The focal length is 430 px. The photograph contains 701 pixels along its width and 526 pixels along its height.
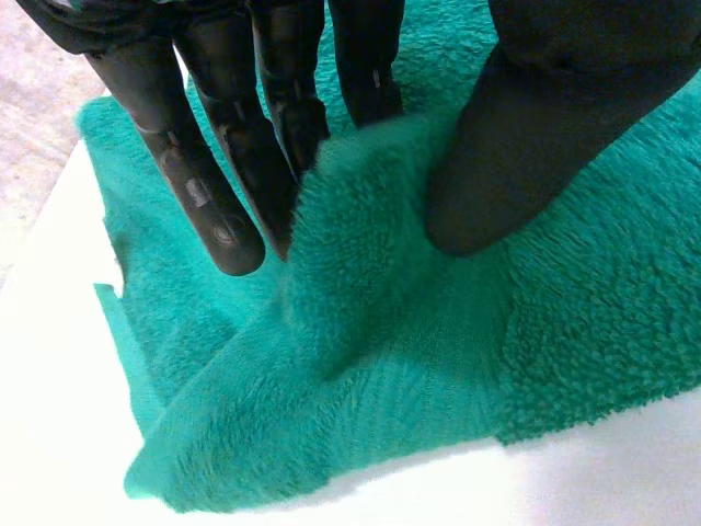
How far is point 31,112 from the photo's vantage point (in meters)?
0.509

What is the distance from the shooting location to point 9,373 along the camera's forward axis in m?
0.365

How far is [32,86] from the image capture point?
0.508 m

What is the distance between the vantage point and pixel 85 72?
0.550 m

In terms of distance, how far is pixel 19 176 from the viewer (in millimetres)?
503

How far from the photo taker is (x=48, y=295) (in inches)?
15.26

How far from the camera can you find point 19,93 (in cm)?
50.0

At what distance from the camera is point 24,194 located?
508mm
